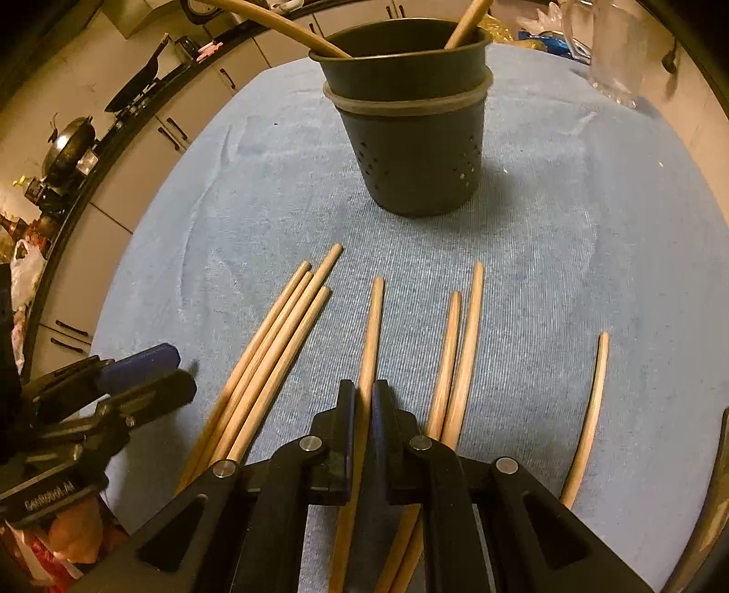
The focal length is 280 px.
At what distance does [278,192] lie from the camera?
0.640 ft

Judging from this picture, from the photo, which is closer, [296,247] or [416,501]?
[416,501]

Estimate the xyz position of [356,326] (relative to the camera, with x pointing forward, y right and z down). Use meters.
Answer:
(0.142, -0.002, 0.006)

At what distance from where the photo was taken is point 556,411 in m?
0.10

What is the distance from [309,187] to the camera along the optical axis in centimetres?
18.7

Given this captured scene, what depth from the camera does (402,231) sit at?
0.15 m

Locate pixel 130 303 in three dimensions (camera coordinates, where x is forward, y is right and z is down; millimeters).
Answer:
(212, -230, -12)

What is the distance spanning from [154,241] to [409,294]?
10.69 inches

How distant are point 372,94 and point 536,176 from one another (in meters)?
0.13

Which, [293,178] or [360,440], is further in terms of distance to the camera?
[293,178]

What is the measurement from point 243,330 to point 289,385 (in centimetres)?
4.7

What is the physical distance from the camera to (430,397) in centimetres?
12.0

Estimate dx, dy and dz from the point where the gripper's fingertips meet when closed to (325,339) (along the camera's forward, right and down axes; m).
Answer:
(0.015, -0.019, -0.024)

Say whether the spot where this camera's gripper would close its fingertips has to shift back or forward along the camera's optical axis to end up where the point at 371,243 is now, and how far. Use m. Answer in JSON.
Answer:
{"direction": "forward", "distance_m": 0.027}

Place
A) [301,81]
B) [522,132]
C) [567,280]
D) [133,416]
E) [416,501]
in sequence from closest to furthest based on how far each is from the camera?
[416,501], [133,416], [567,280], [522,132], [301,81]

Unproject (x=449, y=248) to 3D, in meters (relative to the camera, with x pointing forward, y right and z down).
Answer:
(0.142, 0.049, -0.036)

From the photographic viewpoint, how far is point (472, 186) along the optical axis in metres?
0.14

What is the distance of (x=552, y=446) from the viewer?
0.314 ft

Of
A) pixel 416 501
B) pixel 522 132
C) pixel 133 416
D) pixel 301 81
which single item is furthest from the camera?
pixel 301 81

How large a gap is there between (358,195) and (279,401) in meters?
0.13

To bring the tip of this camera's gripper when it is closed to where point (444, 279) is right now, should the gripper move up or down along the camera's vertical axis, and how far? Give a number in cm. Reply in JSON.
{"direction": "up", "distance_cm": 5.5}

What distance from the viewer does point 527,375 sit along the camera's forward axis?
0.363 ft

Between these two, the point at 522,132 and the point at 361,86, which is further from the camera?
the point at 522,132

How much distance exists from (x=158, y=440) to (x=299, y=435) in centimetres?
12.3

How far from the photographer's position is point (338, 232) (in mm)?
165

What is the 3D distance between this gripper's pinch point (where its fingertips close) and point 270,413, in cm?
5.1

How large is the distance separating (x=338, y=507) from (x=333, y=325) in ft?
0.30
